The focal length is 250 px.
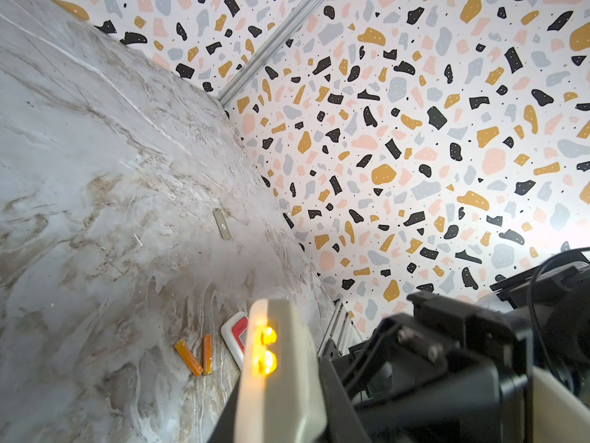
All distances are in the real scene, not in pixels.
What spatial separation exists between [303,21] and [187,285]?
0.775 metres

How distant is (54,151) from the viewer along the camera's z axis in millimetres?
269

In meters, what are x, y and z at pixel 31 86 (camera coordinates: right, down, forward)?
(-0.310, -0.149, 0.287)

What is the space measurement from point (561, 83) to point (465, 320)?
80.0cm

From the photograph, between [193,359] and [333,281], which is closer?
[193,359]

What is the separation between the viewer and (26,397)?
16.1cm

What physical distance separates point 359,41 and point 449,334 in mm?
789

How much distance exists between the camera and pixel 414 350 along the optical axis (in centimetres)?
14.3

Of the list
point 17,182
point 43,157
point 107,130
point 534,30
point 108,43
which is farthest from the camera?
point 534,30

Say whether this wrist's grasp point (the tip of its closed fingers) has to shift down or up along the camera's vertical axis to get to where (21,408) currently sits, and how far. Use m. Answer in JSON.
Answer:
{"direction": "down", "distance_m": 0.065}

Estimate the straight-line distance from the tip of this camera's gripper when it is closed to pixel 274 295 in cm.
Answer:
41.0

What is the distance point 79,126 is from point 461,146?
31.84 inches

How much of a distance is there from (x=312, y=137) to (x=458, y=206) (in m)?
0.450

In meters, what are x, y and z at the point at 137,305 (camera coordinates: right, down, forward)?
(-0.171, 0.085, 0.258)

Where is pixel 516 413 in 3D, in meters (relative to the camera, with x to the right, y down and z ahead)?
(0.105, 0.086, 0.119)

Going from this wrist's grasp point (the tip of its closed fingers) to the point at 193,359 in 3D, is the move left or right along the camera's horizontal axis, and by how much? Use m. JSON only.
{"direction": "left", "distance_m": 0.110}

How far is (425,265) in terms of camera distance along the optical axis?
729 millimetres

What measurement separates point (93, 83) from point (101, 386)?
1.303ft

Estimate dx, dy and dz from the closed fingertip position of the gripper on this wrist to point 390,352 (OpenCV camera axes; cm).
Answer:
(6.4, 2.1, 6.2)

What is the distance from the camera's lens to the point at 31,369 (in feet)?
0.558

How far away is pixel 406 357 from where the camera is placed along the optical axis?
14.4 cm

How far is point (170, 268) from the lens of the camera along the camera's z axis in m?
0.317

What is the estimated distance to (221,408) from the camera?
0.908ft

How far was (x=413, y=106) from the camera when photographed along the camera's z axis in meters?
0.706

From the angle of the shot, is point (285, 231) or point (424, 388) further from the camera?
point (285, 231)

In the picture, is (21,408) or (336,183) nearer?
(21,408)

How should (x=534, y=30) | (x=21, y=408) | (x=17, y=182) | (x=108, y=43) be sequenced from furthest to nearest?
(x=534, y=30), (x=108, y=43), (x=17, y=182), (x=21, y=408)
